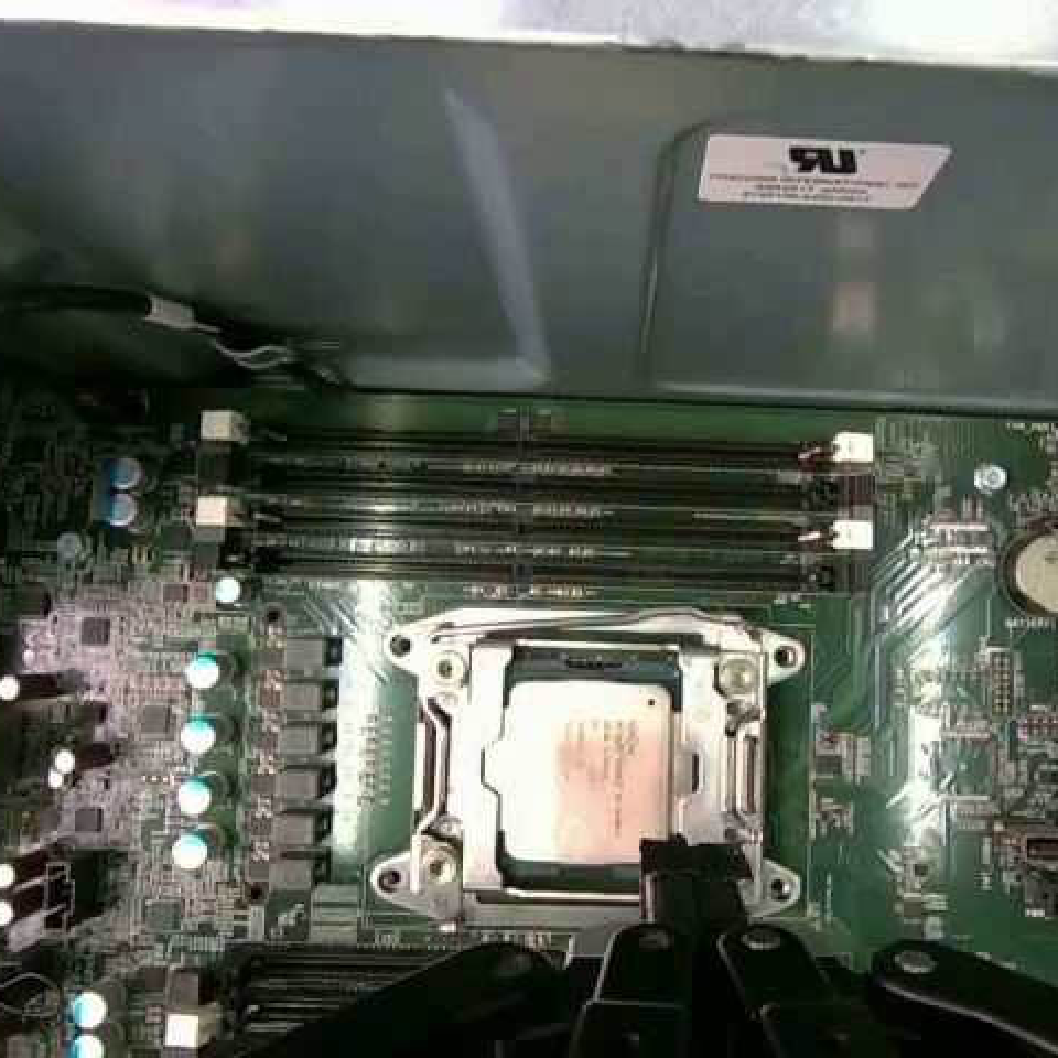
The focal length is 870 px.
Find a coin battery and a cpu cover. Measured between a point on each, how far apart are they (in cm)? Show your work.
Coin battery: at (1048, 576), depth ≈ 21.4 cm
Cpu cover: at (457, 761), depth ≈ 20.5 cm
Offset across the image ≈ 15.0 cm
Depth offset = 21.4 - 20.5 = 0.9 cm
Total distance = √(offset across the image² + depth offset²) = √(15.0² + 0.9²) = 15.0 cm
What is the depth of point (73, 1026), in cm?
20.2
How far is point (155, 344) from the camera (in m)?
0.19
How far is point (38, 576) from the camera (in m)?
0.21
